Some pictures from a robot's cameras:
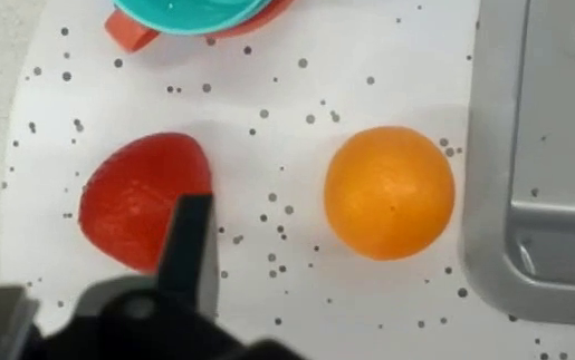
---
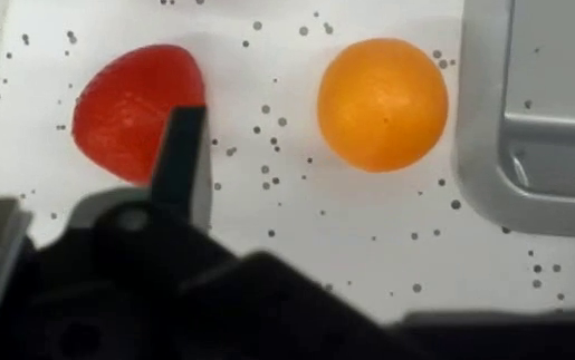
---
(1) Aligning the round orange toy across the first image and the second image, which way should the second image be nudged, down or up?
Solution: down
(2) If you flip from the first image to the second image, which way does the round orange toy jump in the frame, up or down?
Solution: up
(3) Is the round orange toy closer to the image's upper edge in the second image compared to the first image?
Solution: yes
